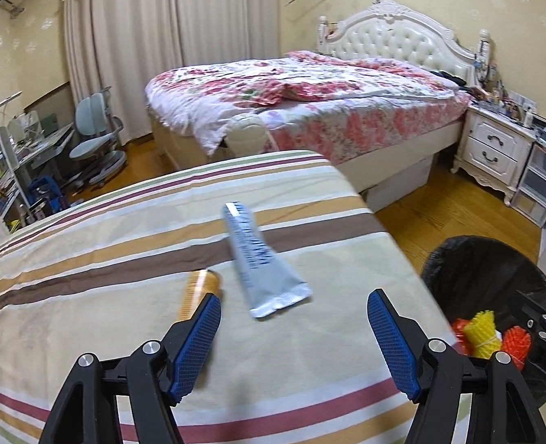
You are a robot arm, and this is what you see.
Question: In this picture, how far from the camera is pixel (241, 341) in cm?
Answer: 14.9 cm

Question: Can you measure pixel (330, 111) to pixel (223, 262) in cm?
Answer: 59.7 cm

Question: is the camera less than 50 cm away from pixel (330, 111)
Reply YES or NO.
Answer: NO

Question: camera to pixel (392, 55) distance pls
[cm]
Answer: 170.8 cm

